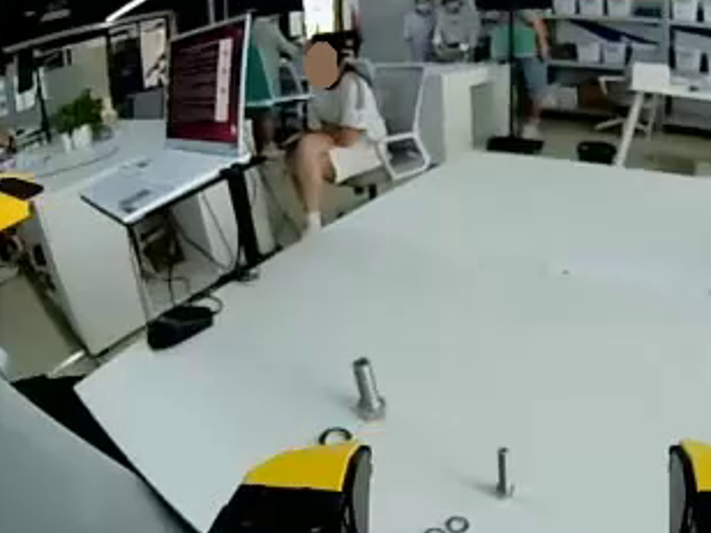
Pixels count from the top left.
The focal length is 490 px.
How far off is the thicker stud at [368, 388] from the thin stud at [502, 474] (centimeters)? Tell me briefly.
The thin stud at [502, 474] and the thicker stud at [368, 388] are 16.3 cm apart.
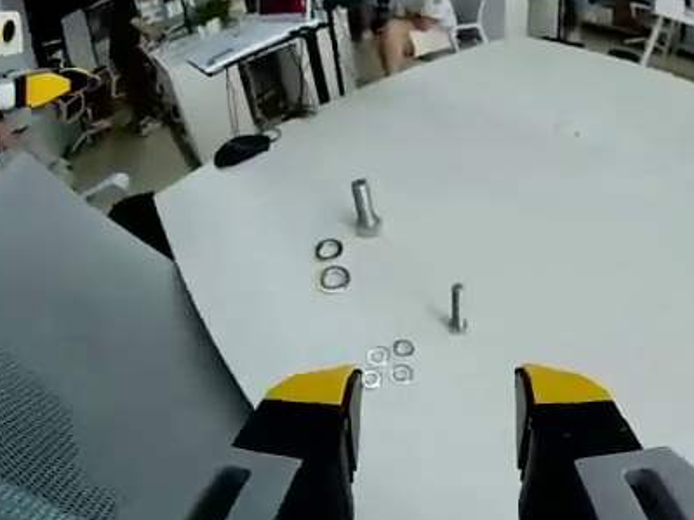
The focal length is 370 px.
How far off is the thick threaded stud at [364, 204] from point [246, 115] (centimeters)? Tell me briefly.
Point [246, 115] and the thick threaded stud at [364, 204] are 198.4 cm apart.
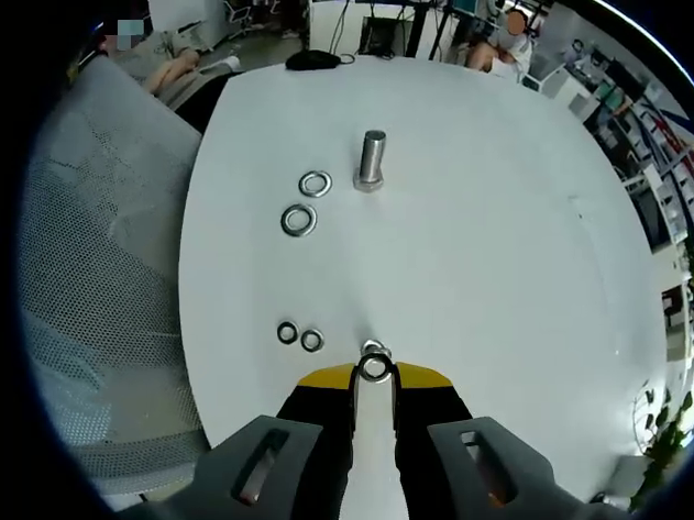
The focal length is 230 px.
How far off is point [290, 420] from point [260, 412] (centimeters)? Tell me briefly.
Point [260, 412] and point [290, 420] are 14.5 cm apart.
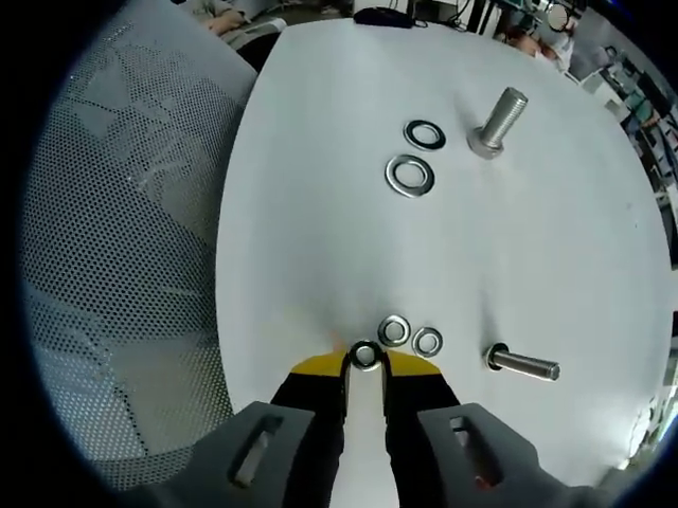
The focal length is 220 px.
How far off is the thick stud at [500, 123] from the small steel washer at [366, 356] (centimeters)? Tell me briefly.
The small steel washer at [366, 356] and the thick stud at [500, 123] are 19.3 cm apart.
